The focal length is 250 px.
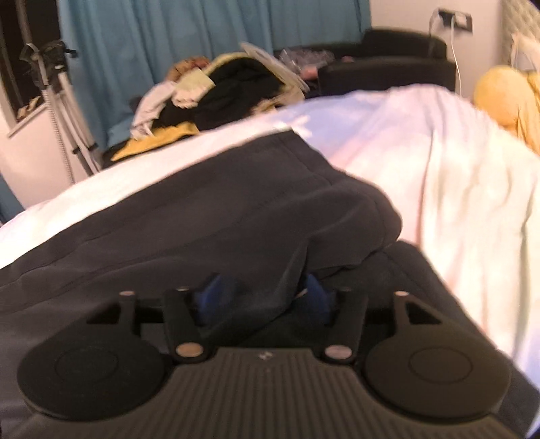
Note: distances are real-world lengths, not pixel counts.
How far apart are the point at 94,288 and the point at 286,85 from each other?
952mm

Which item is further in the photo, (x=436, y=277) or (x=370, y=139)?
(x=370, y=139)

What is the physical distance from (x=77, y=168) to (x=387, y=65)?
5.521 feet

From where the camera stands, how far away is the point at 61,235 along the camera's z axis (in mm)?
253

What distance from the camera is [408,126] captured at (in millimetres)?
298

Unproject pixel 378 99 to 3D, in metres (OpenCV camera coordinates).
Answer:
(0.197, -0.210, 0.374)

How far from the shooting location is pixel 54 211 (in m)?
0.309

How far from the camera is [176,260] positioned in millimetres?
206

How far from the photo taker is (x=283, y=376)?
5.0 cm

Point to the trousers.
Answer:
[236,209]

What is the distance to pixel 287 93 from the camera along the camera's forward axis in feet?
2.867

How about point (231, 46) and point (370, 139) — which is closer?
point (370, 139)

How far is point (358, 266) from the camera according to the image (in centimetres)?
16.3

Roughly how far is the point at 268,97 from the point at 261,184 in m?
0.749

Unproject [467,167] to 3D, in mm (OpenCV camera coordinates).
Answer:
(241, -62, 225)

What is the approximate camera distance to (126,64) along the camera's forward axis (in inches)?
37.89

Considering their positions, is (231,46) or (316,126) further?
(231,46)

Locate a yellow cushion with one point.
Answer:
(506,98)

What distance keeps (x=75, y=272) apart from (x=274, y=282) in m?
0.213
